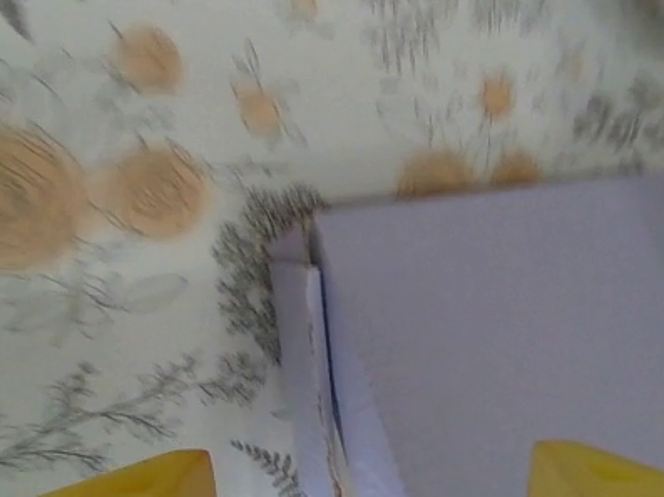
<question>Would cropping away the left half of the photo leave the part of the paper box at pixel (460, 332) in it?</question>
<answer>Yes</answer>
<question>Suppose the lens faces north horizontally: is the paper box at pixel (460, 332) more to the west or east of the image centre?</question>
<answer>East</answer>
